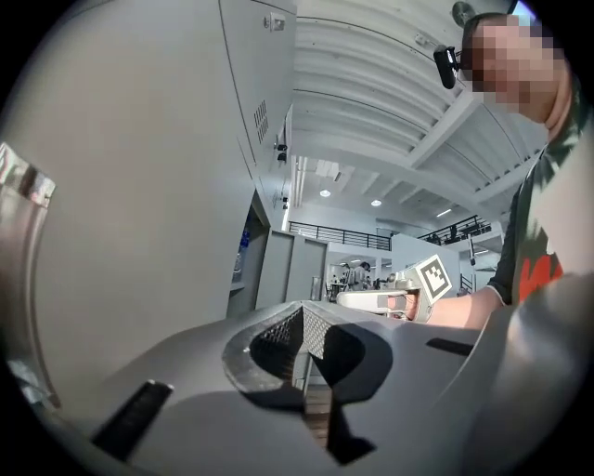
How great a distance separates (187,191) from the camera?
0.099m

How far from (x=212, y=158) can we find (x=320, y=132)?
1.921m

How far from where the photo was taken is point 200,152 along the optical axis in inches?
3.98

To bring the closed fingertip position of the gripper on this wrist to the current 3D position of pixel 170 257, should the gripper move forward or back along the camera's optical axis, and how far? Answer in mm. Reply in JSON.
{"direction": "back", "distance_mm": 21}

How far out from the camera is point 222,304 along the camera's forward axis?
7.52 inches

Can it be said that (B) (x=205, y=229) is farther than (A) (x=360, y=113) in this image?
No

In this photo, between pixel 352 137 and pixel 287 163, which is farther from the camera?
pixel 352 137

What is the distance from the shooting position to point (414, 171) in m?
1.474

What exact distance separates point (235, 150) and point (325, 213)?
6.498 metres

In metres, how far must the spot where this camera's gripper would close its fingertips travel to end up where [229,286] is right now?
0.166

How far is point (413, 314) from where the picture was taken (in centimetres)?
15.6

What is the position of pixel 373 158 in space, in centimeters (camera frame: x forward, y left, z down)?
(148.4, -92.2, -95.6)

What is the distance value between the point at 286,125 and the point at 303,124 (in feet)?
4.775

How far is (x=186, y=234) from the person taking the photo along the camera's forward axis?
0.349 feet

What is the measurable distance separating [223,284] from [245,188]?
159mm

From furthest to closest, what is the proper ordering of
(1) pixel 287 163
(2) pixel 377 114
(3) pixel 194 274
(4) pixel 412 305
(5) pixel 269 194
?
(2) pixel 377 114 → (1) pixel 287 163 → (5) pixel 269 194 → (4) pixel 412 305 → (3) pixel 194 274

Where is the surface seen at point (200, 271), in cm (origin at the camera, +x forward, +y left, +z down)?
(13.4, 10.8, 3.9)

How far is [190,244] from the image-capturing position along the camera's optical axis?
0.374 ft

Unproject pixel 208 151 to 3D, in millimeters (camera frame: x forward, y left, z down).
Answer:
(112, 89, -84)

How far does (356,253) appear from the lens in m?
6.464

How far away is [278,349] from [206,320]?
13.3 centimetres

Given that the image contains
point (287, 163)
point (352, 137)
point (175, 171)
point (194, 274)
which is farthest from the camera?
point (352, 137)

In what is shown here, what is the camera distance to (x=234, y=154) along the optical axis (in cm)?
16.2

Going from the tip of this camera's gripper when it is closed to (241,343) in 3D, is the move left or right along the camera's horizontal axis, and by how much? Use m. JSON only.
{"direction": "left", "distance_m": 0.035}

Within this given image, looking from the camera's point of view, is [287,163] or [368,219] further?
[368,219]

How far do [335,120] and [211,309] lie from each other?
1.964m

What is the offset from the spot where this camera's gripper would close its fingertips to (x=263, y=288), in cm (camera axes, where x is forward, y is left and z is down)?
(36.0, 13.4, 13.3)
